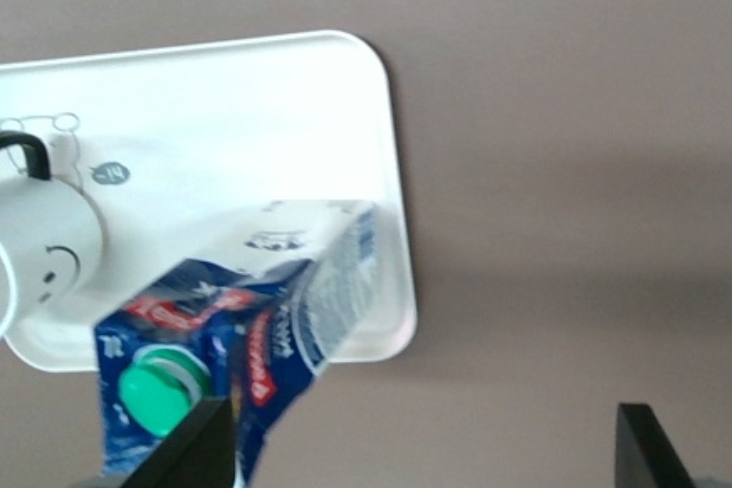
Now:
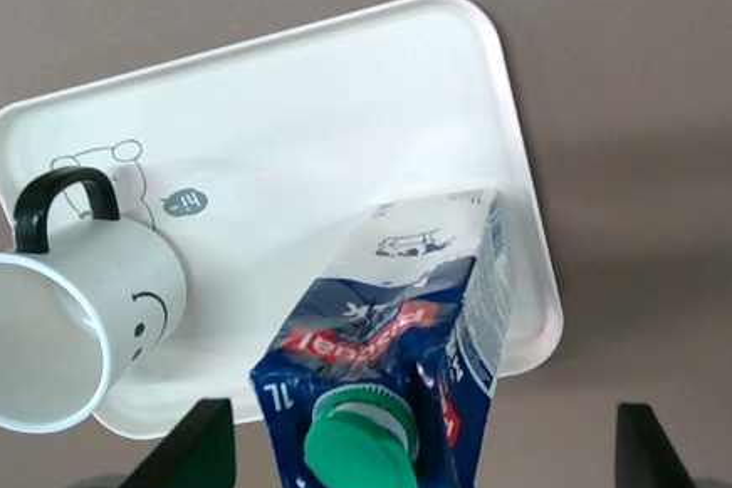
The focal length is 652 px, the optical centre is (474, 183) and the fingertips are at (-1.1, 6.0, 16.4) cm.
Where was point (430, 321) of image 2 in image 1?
[240, 306]
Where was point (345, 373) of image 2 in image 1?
[166, 336]
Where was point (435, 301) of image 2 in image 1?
[255, 291]
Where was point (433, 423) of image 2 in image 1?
[222, 383]
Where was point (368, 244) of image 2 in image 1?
[242, 234]
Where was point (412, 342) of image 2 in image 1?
[215, 320]
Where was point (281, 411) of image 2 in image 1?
[112, 358]
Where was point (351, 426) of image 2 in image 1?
[152, 376]
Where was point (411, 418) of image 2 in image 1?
[207, 377]
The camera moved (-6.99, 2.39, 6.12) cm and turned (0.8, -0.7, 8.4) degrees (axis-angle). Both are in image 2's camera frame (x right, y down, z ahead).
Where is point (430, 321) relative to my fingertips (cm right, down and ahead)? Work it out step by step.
Same point in image 1: (240, 306)
Lens distortion: small
With the camera's turn undone = (240, 306) rotated by (-0.8, 0.7, -8.4) degrees = (269, 347)
Parallax in x = 269 − 430 = -161 px
Pixels from centre = 269 − 474 = -205 px
Depth = (focal length × move right − pixels from centre × move ahead) / parallax = (652 × (-6.99) − (-205) × 6.12) / (-161) = (-4557.48 − (-1254.6)) / (-161) = -3302.88 / (-161) = 20.5 cm
Right of the camera = (x − centre x) × depth / focal length = (430 − 474) × 20.5 / 652 = -1.4 cm
Down from the camera = (y − centre y) × depth / focal length = (321 − 183) × 20.5 / 652 = 4.3 cm
From the fingertips = (right, down, depth) − fingertips = (-1.4, 4.3, 20.5) − (-1.1, 6.0, 16.4) = (-0.3, -1.7, 4.1) cm
Between the fingers? no
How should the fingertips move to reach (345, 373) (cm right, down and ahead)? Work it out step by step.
Same point in image 1: (166, 336)
Lens distortion: small
With the camera's turn undone = (166, 336) rotated by (-0.8, 0.7, -8.4) degrees = (201, 388)
Parallax in x = 201 − 345 = -144 px
Pixels from centre = 201 − 474 = -273 px
Depth = (focal length × move right − pixels from centre × move ahead) / parallax = (652 × (-6.99) − (-273) × 6.12) / (-144) = (-4557.48 − (-1670.76)) / (-144) = -2886.72 / (-144) = 20.0 cm
Right of the camera = (x − centre x) × depth / focal length = (345 − 474) × 20.0 / 652 = -4.0 cm
Down from the camera = (y − centre y) × depth / focal length = (373 − 183) × 20.0 / 652 = 5.8 cm
From the fingertips = (right, down, depth) − fingertips = (-4.0, 5.8, 20.0) − (-1.1, 6.0, 16.4) = (-2.9, -0.2, 3.6) cm
Between the fingers? no
